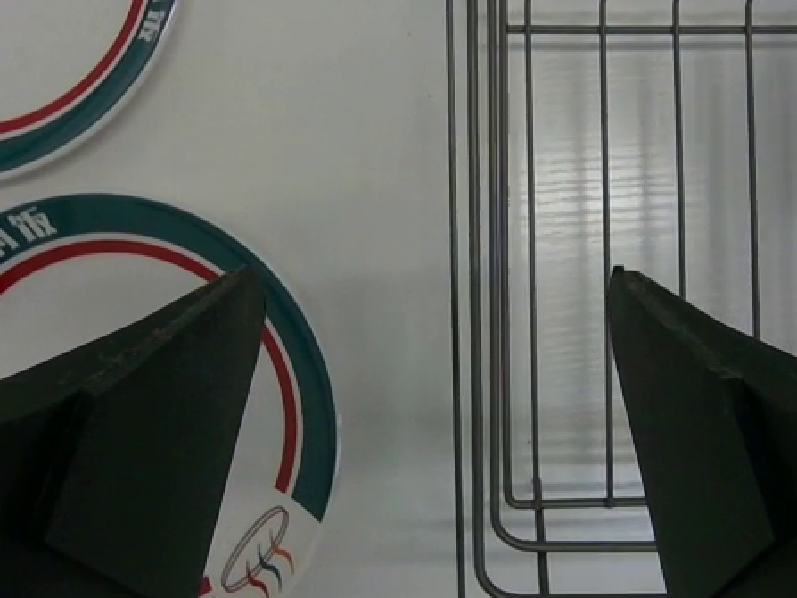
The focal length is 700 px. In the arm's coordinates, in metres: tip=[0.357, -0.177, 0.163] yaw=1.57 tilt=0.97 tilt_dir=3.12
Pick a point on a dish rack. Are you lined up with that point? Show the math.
Dish rack: pixel (735, 34)
Going straight down, the gripper lands at: (437, 279)
Gap right in the picture ≈ 0.130 m
Gap up in the picture ≈ 0.105 m
Picture right, in the arm's axes = (cos(yaw), sin(yaw)) = (cos(1.57), sin(1.57)) = (0.001, 1.000)
Picture up, in the arm's axes = (-sin(yaw), cos(yaw)) = (-1.000, 0.001)
Move = gap right × picture right + gap up × picture up = 0.130 × (0.001, 1.000) + 0.105 × (-1.000, 0.001) = (-0.105, 0.130) m
Goal = tip + move = (0.357, -0.177) + (-0.105, 0.130) = (0.252, -0.047) m
Distance to move = √((-0.105)² + 0.130²) = 0.167 m
Lined up (within 0.02 m)? 0.167 ≥ 0.02, so no
